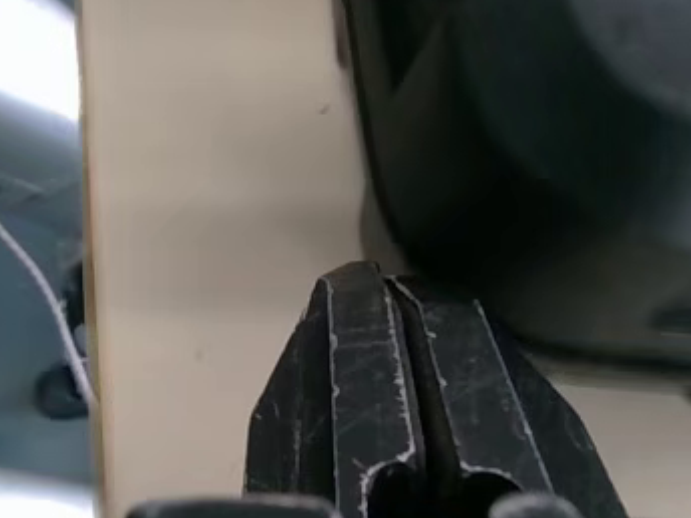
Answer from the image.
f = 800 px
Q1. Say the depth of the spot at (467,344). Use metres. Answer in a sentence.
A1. From where the picture was taken, the spot at (467,344) is about 0.079 m away.

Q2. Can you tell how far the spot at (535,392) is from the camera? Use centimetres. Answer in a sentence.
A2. Seen from the camera, the spot at (535,392) lies at a depth of 7.5 cm.

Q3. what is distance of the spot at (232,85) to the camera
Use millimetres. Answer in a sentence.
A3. The spot at (232,85) is at a depth of 156 mm.

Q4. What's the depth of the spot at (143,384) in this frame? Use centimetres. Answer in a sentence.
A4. The estimated depth of the spot at (143,384) from the camera is 13.0 cm.

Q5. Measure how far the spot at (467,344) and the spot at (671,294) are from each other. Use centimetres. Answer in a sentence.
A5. The direct distance between the spot at (467,344) and the spot at (671,294) works out to 4.1 cm.

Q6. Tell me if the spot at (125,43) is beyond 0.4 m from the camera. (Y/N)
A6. N

